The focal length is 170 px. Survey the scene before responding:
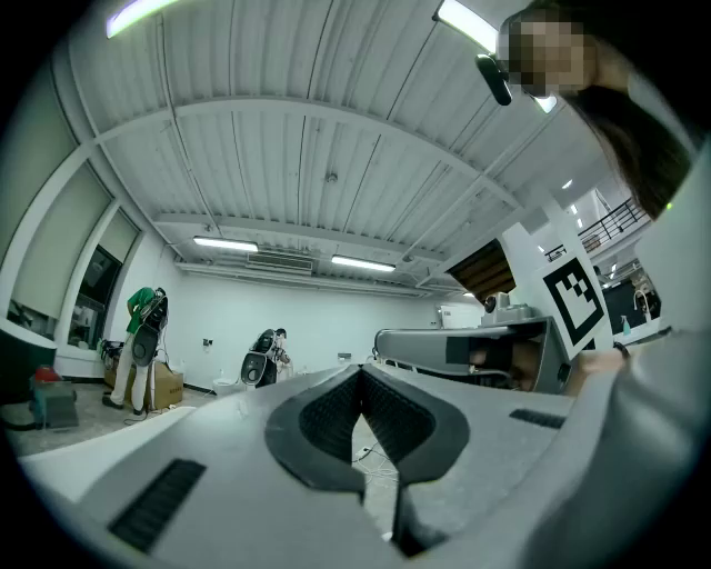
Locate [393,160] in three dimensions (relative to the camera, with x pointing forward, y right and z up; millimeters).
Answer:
(1640, 421, 1386)

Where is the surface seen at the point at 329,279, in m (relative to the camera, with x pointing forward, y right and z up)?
(3.745, -0.613, 0.071)

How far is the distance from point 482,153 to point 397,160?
1.026 m

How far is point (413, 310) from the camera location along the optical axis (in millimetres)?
4703

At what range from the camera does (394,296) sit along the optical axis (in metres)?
4.689

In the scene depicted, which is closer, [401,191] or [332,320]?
[401,191]

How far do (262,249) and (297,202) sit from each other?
128.4cm

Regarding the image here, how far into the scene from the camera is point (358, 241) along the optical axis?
110.26 inches

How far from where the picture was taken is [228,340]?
2990 mm

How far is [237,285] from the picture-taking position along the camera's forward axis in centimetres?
348.7

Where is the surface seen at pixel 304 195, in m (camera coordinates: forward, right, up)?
(2.081, -0.701, 1.191)

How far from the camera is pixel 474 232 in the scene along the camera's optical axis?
2556mm

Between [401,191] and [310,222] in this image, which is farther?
[310,222]

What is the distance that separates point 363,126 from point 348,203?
3.730 ft

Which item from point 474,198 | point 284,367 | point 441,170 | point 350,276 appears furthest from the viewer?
point 350,276

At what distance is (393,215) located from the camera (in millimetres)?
2444

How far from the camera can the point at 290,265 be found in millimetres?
3273

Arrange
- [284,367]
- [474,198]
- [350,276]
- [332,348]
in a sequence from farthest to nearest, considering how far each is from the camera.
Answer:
[350,276] > [332,348] > [284,367] > [474,198]

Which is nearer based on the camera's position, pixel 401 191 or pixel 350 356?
pixel 401 191

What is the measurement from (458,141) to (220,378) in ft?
16.079

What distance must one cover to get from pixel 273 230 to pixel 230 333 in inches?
97.80

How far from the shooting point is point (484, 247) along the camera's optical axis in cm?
286.7

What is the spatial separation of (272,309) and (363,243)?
2509 mm
